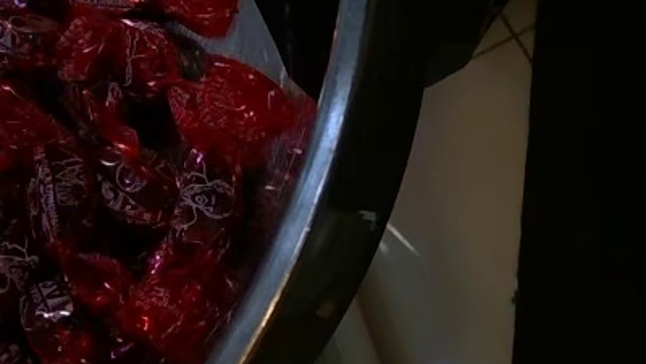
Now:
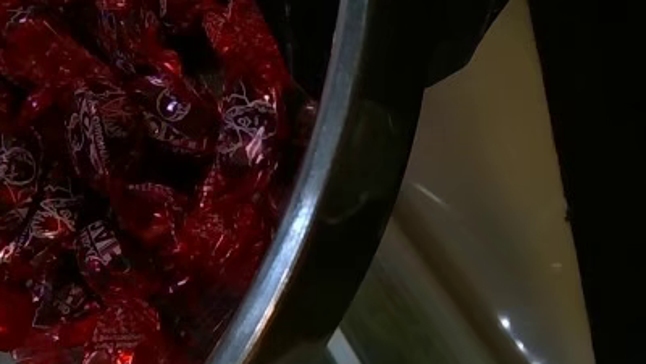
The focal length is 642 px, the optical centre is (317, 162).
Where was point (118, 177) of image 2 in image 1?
moved
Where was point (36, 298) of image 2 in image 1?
moved
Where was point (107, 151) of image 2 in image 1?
moved
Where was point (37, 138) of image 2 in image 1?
moved
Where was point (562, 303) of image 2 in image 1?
out of view
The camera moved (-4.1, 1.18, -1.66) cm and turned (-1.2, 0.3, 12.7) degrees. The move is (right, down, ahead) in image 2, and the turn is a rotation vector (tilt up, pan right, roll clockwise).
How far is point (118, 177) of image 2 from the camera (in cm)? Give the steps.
Same point in image 1: it moved, so can't triangulate
Depth by eye: about 14.5 cm
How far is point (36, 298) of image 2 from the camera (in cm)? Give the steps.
Same point in image 1: it moved, so can't triangulate
Depth by eye: about 15.1 cm
